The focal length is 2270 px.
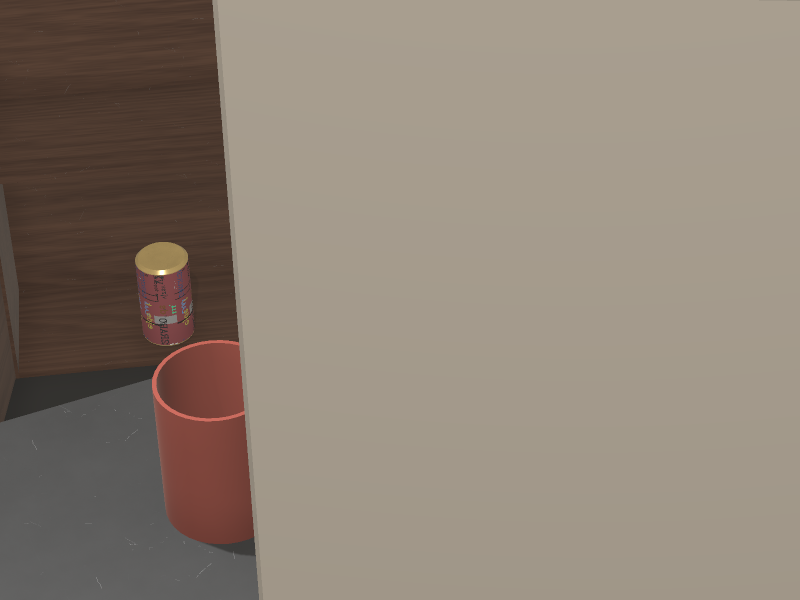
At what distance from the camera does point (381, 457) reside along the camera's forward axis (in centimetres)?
107.4

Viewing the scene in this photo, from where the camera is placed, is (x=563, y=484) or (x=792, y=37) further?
(x=563, y=484)

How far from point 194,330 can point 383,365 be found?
6.156 ft

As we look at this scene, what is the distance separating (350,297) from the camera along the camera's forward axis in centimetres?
101.4

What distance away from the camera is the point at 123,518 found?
1.590m

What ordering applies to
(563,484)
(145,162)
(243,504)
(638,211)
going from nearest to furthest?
(638,211)
(563,484)
(243,504)
(145,162)

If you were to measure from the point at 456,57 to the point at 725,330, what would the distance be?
0.186 m

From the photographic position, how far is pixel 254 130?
96.0cm

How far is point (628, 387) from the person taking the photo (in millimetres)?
1038

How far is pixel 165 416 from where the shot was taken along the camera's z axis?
1513 mm

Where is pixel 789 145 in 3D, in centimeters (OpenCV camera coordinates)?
(16.3, -6.5, 94.9)

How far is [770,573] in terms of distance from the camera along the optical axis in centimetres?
110.7

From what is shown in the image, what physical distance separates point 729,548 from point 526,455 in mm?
115

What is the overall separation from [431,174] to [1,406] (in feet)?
6.128

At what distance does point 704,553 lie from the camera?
43.36 inches

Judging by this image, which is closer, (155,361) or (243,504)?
(243,504)

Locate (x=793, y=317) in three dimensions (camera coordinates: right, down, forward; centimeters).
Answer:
(17.5, 0.8, 100.6)

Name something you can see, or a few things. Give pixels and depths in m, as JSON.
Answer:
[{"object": "mug", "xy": [204, 445], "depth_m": 1.511}]
